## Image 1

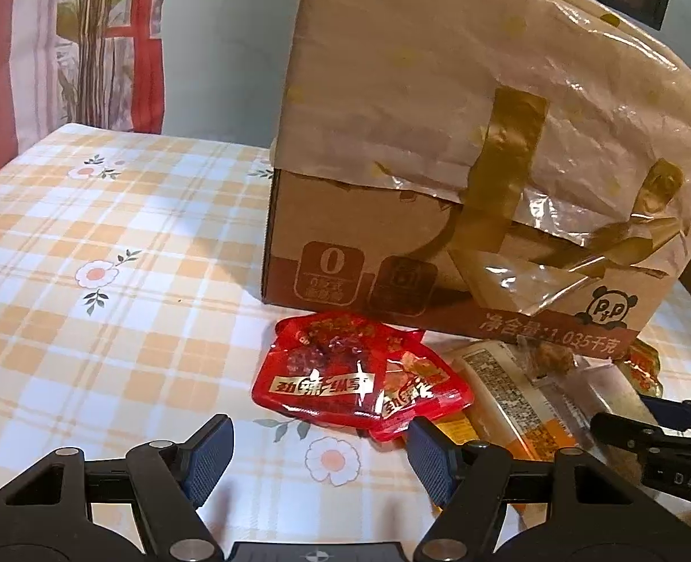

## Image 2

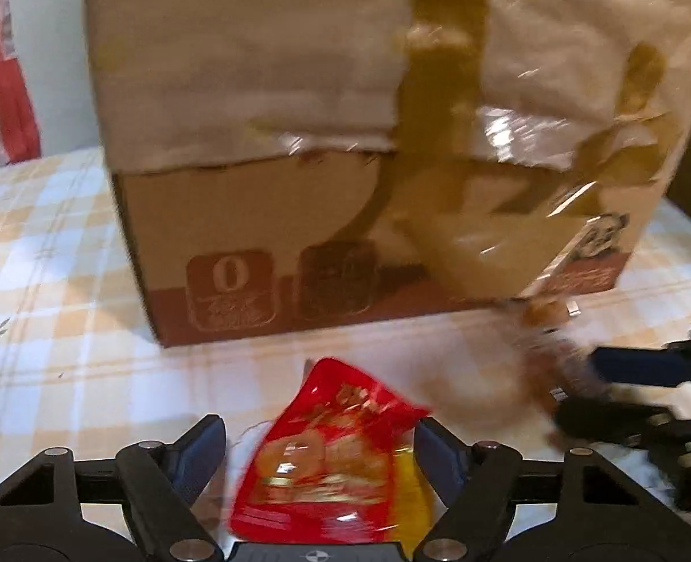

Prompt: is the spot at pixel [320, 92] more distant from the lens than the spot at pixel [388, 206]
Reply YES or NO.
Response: NO

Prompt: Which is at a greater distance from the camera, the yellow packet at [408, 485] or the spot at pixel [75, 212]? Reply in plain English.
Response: The more distant is the spot at pixel [75, 212].

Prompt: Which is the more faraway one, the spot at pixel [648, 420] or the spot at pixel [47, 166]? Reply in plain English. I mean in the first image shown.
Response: My answer is the spot at pixel [47, 166].

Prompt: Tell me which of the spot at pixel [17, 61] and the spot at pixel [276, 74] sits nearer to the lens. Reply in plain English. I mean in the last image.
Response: Pretty sure it's the spot at pixel [276, 74].

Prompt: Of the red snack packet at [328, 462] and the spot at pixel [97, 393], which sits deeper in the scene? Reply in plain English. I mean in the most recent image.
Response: the spot at pixel [97, 393]

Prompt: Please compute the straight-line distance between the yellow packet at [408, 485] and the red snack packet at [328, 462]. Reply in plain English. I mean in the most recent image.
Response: About 0.030 m apart.

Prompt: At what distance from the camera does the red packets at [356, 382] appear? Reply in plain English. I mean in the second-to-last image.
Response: 0.213 m, roughly.

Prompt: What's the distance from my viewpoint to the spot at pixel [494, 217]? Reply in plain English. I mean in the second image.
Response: 0.163 m from the camera.

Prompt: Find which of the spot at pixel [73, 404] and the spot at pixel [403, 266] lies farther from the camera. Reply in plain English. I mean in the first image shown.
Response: I think the spot at pixel [403, 266].

